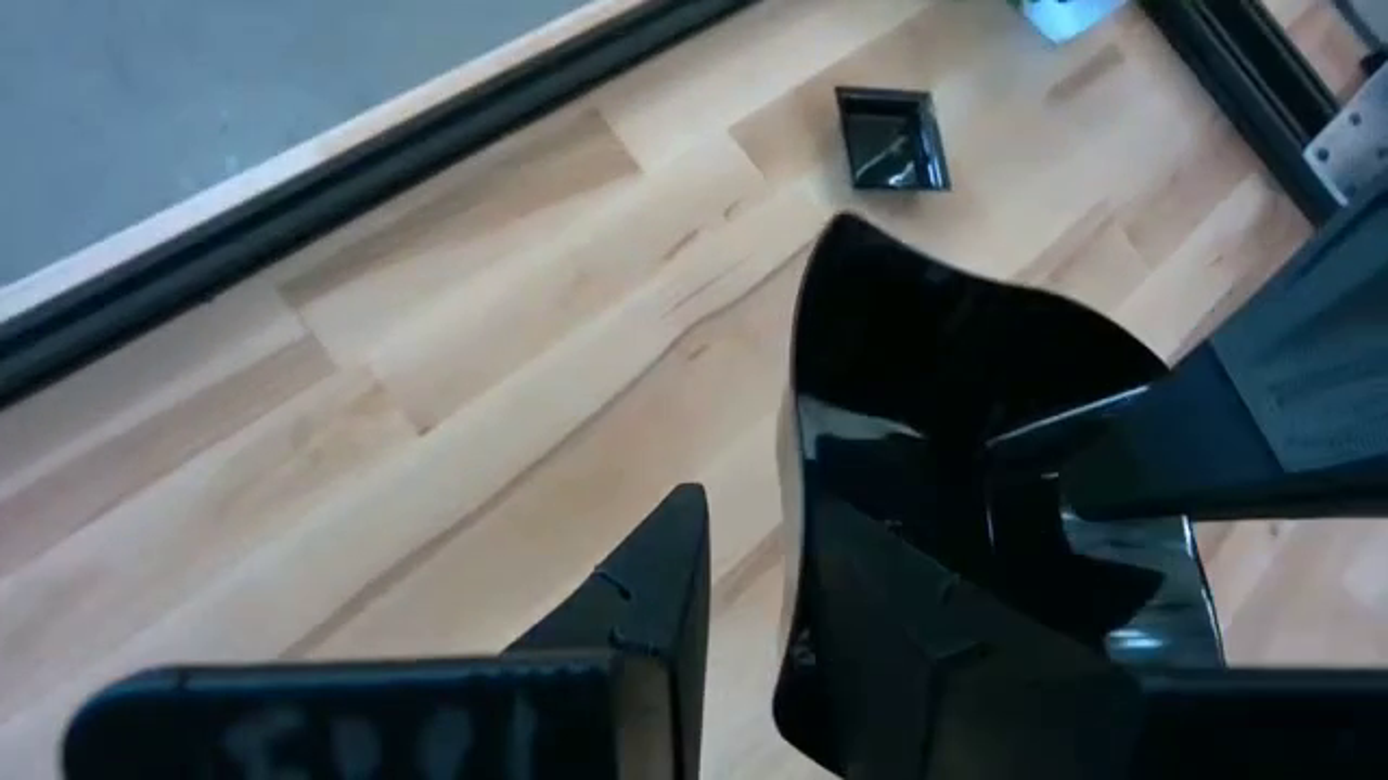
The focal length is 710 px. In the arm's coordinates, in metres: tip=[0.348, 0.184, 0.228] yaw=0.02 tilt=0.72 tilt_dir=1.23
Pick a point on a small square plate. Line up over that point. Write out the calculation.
Small square plate: at (890, 141)
Spot straight below the gripper: (579, 589)
Error right in the picture ~ 0.155 m
Error up in the picture ~ 0.243 m
Picture right, in the arm's axes = (cos(yaw), sin(yaw)) = (cos(0.02), sin(0.02)) = (1.000, 0.020)
Picture up, in the arm's axes = (-sin(yaw), cos(yaw)) = (-0.020, 1.000)
Move = error right * picture right + error up * picture up = 0.155 * (1.000, 0.020) + 0.243 * (-0.020, 1.000) = (0.150, 0.246) m
Goal = tip + move = (0.348, 0.184) + (0.150, 0.246) = (0.498, 0.430) m
Length of the move = sqrt(0.150**2 + 0.246**2) = 0.288 m
Already lined up (within 0.02 m)? 0.288 >= 0.02, so no
